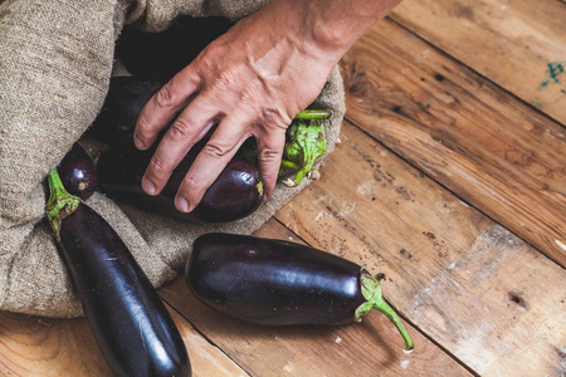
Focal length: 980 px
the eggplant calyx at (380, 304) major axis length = 8.0 centimetres
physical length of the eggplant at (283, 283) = 18.9 centimetres
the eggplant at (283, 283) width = 6.9 centimetres
